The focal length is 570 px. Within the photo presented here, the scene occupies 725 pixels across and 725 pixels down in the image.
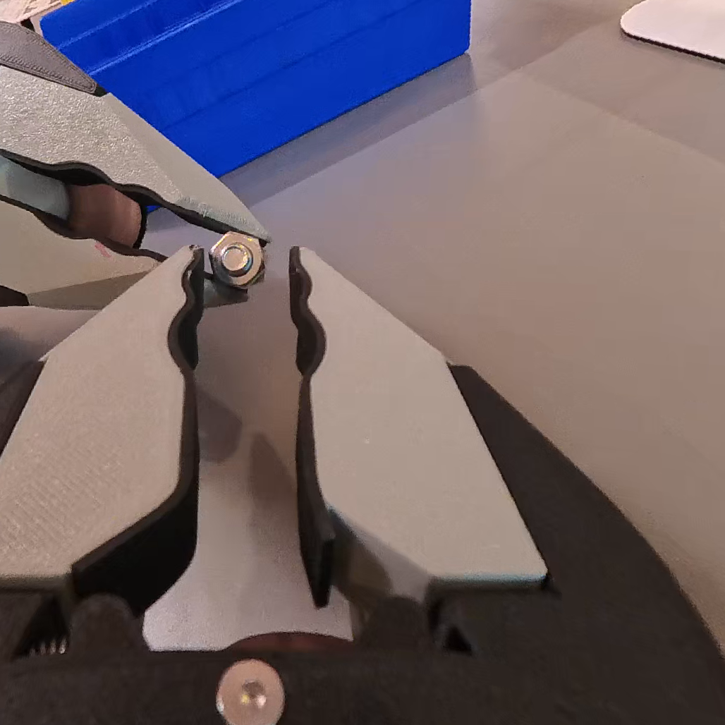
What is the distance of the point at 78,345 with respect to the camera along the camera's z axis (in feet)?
0.30

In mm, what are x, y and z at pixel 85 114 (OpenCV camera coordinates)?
(-81, -73, 146)

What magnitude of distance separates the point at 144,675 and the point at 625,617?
0.05 m

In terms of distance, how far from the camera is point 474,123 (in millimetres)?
351

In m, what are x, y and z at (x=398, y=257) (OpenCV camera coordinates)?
(0.014, -0.055, 0.290)

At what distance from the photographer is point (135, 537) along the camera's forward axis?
0.214 ft

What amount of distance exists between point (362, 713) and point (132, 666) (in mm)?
21

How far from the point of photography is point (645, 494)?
0.20 meters

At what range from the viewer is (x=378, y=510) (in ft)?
0.24

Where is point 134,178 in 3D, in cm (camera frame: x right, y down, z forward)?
(-6.4, -5.2, 14.4)

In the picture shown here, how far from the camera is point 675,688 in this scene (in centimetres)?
6.5

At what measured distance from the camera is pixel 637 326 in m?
0.24

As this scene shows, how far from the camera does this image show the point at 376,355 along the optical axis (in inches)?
3.91

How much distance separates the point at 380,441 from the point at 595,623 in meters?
0.03

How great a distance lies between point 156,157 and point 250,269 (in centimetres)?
4.2

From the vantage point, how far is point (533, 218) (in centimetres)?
29.0
